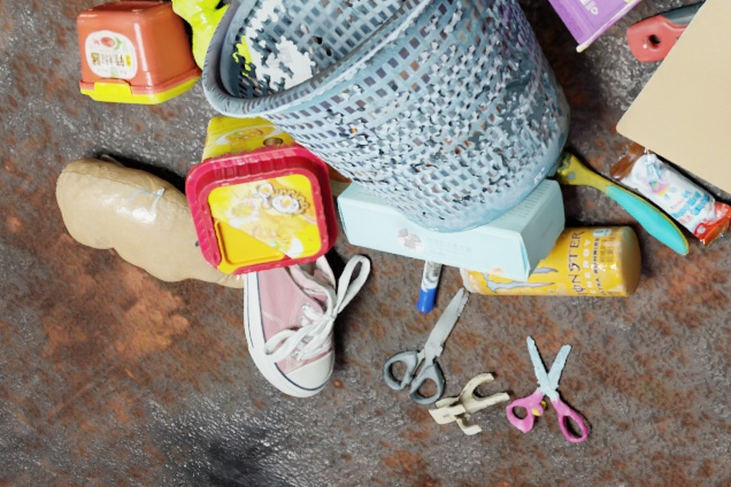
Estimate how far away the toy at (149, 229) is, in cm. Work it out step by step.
Opposite edges: (56, 195), (242, 280)
Real size ≈ 20.5 cm
Size in pixels = √((242 - 56)² + (280 - 195)²) = 205 px
Focal length ≈ 1050 px
Distance = focal length · real size / size in pixels = 1050 · 20.5 / 205 = 105.0 cm
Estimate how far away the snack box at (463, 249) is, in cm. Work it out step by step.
Opposite edges: (342, 227), (565, 224)
Real size ≈ 18.2 cm
Size in pixels = √((565 - 342)² + (227 - 224)²) = 223 px
Distance = focal length · real size / size in pixels = 1050 · 18.2 / 223 = 85.7 cm
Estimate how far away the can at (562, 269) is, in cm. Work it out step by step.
Opposite edges: (459, 269), (641, 269)
Real size ≈ 15.3 cm
Size in pixels = 641 - 459 = 182 px
Distance = focal length · real size / size in pixels = 1050 · 15.3 / 182 = 88.3 cm
